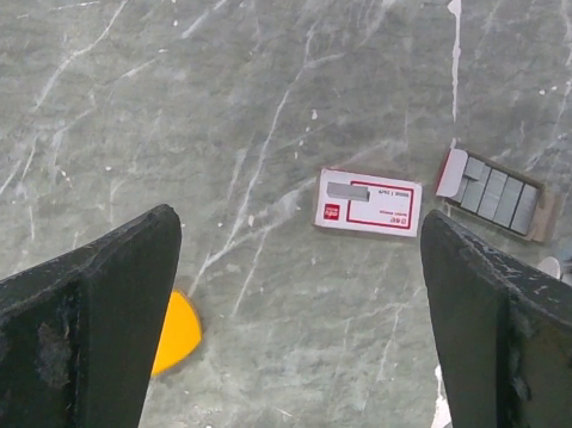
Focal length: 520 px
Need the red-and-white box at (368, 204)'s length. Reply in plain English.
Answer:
A ruler laid along the red-and-white box at (368, 204) would read about 6.7 centimeters.
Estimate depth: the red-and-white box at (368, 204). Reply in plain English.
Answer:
Relative to the camera, the red-and-white box at (368, 204) sits at a depth of 33.6 centimeters.
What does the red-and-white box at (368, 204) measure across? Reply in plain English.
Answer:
Edge to edge, the red-and-white box at (368, 204) spans 3.7 centimeters.
